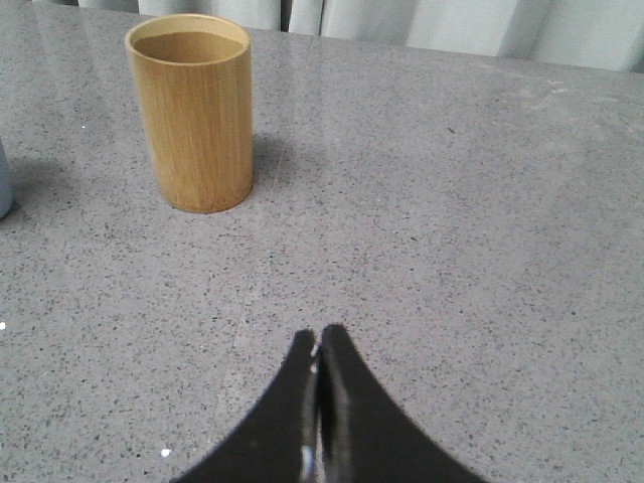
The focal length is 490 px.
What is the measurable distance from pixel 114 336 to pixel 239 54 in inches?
7.89

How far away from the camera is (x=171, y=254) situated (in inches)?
14.56

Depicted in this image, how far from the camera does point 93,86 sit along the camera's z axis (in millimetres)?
527

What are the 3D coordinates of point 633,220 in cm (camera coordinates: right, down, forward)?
(27.7, -0.8, 44.0)

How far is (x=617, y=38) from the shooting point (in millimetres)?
636

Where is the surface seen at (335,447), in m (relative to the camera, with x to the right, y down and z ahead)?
(0.003, 0.034, 0.078)

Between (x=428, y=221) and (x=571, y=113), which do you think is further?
(x=571, y=113)

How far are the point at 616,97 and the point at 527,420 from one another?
1.541 feet

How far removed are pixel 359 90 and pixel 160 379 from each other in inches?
15.54

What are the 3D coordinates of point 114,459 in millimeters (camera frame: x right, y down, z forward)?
(-109, 122, 266)

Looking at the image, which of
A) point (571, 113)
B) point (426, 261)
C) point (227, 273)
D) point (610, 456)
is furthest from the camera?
point (571, 113)

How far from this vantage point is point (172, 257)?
0.368 metres

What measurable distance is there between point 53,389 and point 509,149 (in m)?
0.445

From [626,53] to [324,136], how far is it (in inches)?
17.16

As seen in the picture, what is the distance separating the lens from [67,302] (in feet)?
1.094

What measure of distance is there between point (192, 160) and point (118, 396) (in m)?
0.165

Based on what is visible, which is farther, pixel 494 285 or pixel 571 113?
pixel 571 113

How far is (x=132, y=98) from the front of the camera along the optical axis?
1.697 feet

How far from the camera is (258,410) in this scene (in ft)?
0.259

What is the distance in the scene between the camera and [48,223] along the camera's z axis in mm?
383

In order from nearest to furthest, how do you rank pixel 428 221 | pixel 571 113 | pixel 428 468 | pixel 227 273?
1. pixel 428 468
2. pixel 227 273
3. pixel 428 221
4. pixel 571 113

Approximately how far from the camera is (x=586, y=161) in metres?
0.500

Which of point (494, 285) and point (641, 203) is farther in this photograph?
point (641, 203)
